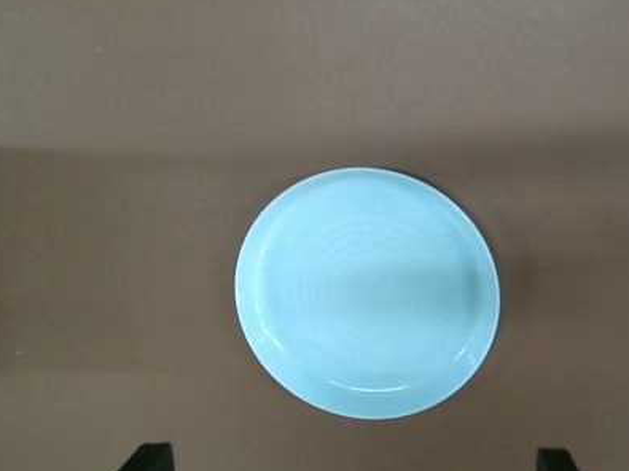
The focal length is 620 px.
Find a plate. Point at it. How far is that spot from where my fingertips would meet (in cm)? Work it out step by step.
Where the fingertips would meet: pixel (361, 463), depth ≈ 16.4 cm
Plate: pixel (368, 291), depth ≈ 43.1 cm
Ahead = object depth - fingertip depth = 43.1 - 16.4 = 26.7 cm
Right of the fingertips ≈ -1.3 cm
Down from the fingertips ≈ -2.3 cm
Total distance = √(ahead² + right² + down²) = √(26.7² + (-1.3)² + (-2.3)²) = 26.8 cm
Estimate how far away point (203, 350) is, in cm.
46.9
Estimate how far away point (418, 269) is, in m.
0.42
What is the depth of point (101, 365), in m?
0.48
